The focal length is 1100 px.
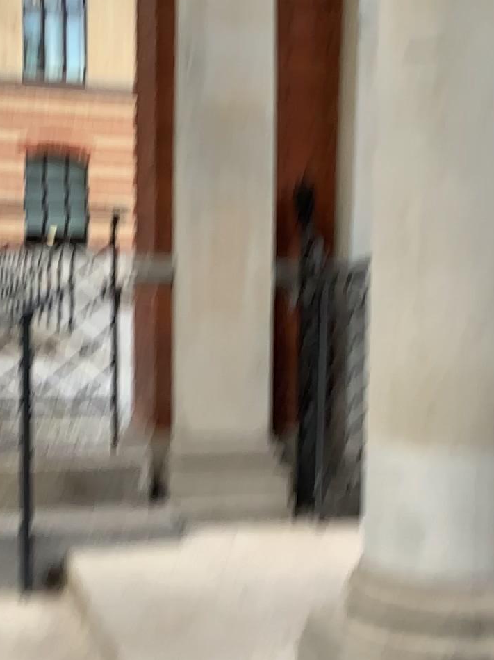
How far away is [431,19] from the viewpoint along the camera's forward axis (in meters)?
2.49

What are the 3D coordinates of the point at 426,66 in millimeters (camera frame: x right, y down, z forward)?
(403, -590, 2503)

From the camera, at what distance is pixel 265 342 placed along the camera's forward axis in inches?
188

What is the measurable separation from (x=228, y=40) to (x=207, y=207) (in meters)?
0.69

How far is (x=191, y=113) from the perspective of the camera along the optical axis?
15.0 feet

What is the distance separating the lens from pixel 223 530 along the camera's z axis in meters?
4.33

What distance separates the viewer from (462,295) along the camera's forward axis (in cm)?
253

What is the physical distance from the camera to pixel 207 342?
464cm

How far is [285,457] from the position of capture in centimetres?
492

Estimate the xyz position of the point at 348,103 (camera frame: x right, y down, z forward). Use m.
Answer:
(0.44, -0.99, 4.85)

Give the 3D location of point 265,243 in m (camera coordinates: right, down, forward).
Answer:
(0.08, -0.37, 4.75)

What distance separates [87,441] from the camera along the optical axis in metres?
4.63

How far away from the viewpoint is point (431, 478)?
2.55 meters
